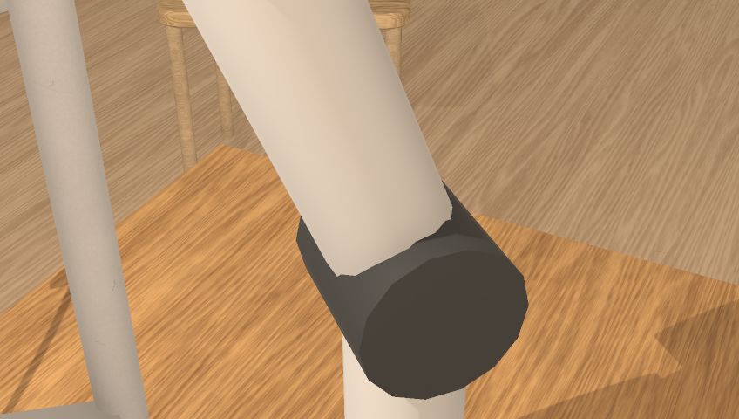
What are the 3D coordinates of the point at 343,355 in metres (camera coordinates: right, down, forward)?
(-0.013, 0.071, 0.484)

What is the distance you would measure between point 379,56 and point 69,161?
0.484 ft

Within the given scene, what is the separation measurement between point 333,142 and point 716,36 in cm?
256.7

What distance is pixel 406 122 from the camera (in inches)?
15.35

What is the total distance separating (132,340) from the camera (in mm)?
297

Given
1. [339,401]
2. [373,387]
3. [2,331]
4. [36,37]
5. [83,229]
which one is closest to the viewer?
[36,37]

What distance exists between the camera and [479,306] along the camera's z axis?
0.425 metres

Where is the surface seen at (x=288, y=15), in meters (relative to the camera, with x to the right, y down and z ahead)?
(-0.028, -0.066, 0.336)

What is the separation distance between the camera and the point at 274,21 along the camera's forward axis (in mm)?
336

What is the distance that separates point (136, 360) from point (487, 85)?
222.4 cm

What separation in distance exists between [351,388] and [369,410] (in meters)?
0.014

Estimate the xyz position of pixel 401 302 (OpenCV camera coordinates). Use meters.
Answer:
(0.013, 0.038, 0.407)

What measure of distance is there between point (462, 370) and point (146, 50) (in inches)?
92.60

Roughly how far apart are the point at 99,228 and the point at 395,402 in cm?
22.8

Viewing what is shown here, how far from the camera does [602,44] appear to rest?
2.663 m

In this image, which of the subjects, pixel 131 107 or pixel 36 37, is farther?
pixel 131 107

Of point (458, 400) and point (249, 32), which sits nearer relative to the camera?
point (249, 32)

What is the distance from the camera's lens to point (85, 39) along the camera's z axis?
2710 millimetres

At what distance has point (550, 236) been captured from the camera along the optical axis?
2.674 ft

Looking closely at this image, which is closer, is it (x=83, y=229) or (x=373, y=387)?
(x=83, y=229)

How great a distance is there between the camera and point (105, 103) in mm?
2395

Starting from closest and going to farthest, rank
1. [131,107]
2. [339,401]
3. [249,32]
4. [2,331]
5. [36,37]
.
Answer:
[36,37] < [249,32] < [339,401] < [2,331] < [131,107]

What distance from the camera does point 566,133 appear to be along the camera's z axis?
2258 mm
